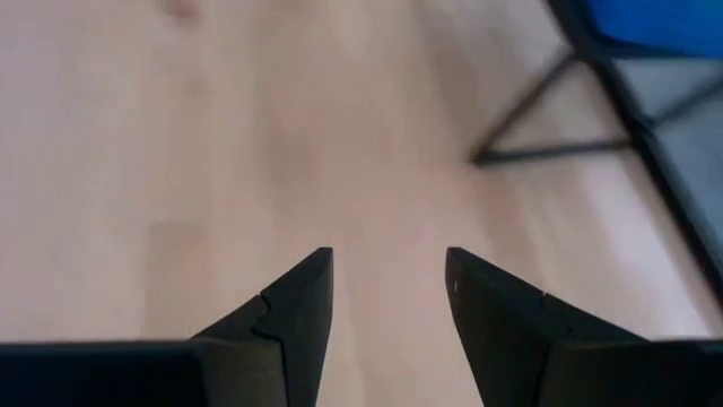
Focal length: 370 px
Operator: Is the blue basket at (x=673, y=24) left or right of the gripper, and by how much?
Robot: 0.185 m right
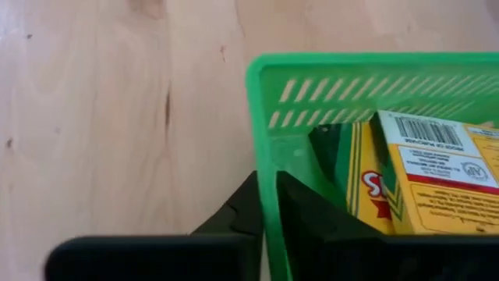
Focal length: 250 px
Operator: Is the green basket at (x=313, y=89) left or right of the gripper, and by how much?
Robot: 0.016 m right
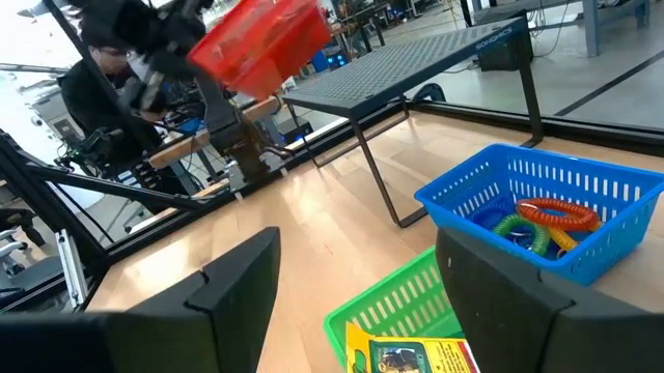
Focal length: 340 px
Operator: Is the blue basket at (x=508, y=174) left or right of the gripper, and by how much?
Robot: 0.174 m right
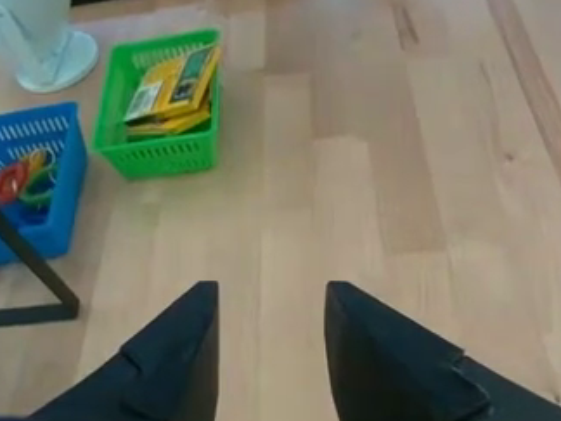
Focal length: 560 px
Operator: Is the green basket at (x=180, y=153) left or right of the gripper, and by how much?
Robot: 0.045 m left
